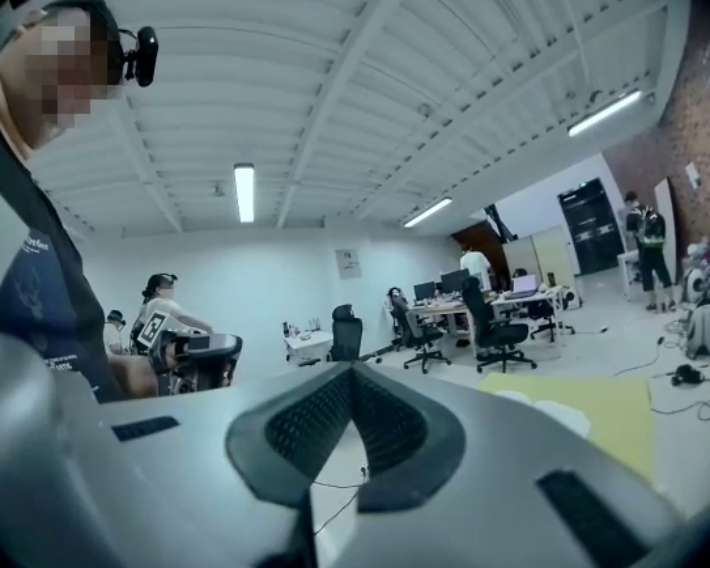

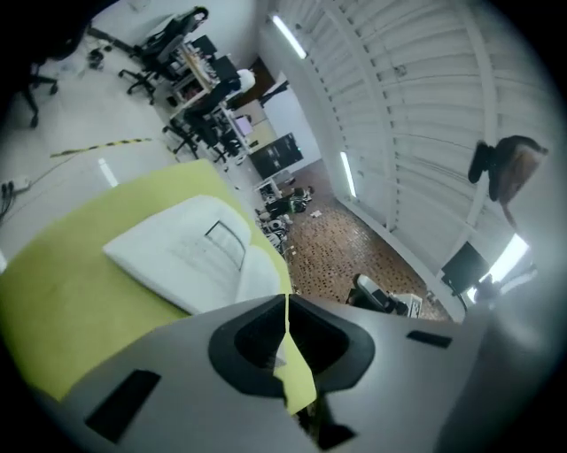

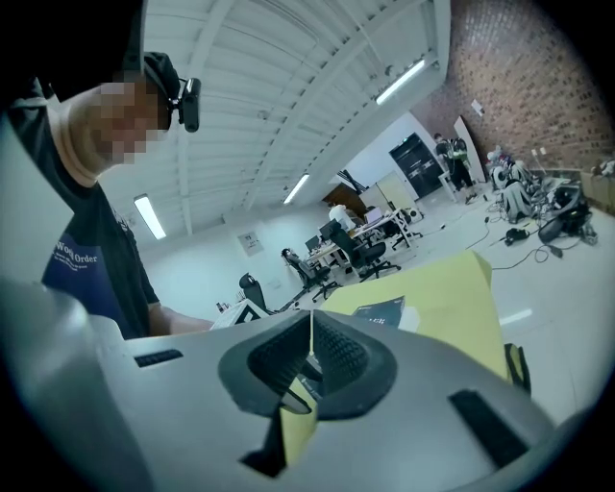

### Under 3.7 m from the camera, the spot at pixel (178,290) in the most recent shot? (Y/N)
Y.

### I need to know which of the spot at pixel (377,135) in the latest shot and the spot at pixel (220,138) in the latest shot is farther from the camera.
spot at pixel (377,135) in the latest shot

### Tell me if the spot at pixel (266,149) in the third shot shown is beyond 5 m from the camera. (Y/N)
N.

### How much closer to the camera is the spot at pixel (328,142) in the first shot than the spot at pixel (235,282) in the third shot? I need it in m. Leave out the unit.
1.15

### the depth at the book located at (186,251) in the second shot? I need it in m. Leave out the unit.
0.14

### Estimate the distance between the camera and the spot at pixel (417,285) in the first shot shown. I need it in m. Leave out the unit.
4.19

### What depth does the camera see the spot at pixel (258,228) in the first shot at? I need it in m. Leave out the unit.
3.25

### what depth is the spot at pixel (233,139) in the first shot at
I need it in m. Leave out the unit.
1.51

